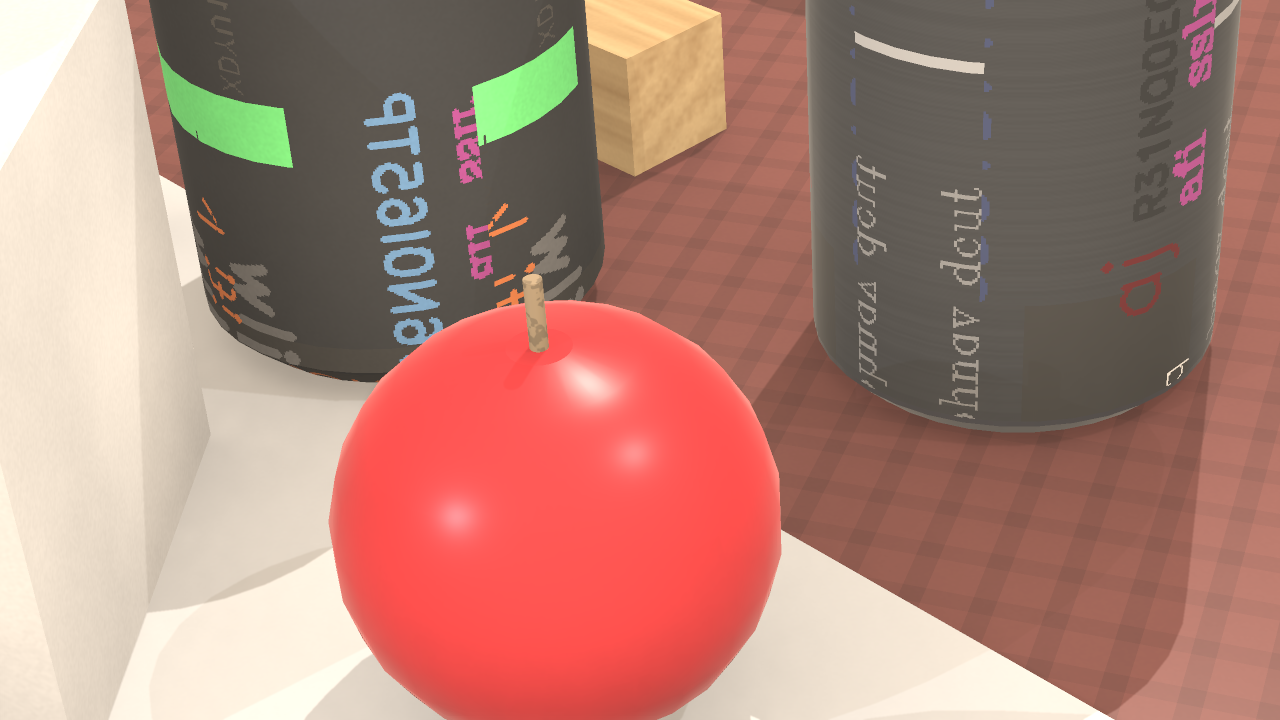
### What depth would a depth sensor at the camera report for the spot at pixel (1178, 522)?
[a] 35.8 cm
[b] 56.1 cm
a

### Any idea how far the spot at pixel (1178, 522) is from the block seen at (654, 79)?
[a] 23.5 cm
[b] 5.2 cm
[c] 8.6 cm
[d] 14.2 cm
d

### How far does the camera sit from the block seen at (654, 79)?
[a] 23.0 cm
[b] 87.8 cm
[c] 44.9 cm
c

